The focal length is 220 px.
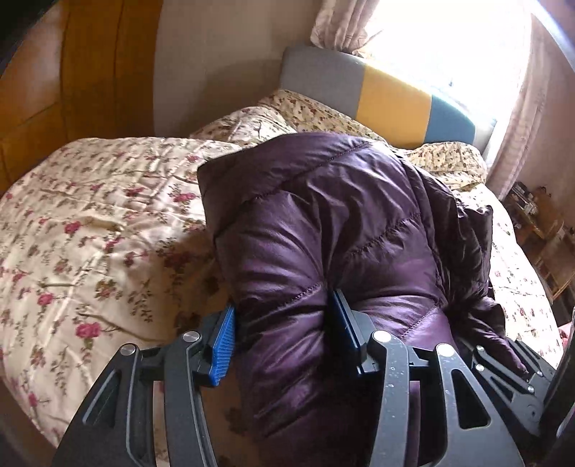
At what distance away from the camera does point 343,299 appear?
0.103 m

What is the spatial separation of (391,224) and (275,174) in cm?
7.7

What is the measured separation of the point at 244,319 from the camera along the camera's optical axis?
0.098m

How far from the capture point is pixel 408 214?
131mm

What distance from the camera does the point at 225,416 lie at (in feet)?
0.355

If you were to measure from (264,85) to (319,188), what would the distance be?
1303mm

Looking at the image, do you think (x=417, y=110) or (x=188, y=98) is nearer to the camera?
(x=417, y=110)

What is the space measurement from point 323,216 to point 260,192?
0.124 ft

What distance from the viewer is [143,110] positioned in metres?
1.184

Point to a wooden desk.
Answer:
(539, 216)

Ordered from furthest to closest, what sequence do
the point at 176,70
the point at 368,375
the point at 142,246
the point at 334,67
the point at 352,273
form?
the point at 176,70, the point at 334,67, the point at 142,246, the point at 352,273, the point at 368,375

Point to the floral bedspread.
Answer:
(90, 223)

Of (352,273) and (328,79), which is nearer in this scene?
(352,273)

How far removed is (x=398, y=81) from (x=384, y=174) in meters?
1.028

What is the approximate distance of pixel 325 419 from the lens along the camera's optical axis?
68mm

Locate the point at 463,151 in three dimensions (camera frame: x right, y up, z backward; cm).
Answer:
(93.0, 46.4, -82.8)

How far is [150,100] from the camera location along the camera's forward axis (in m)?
1.185

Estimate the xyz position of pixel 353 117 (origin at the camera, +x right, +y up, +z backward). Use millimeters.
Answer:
(293, 541, -852)

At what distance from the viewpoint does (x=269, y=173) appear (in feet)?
0.417
